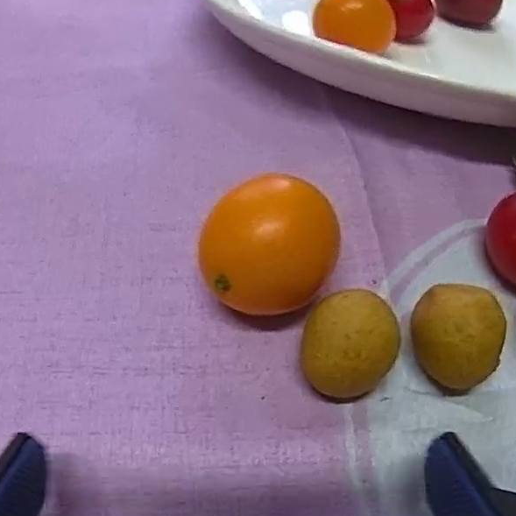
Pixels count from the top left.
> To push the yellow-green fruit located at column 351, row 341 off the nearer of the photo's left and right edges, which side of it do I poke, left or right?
left
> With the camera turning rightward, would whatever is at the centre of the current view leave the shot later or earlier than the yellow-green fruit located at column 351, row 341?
earlier
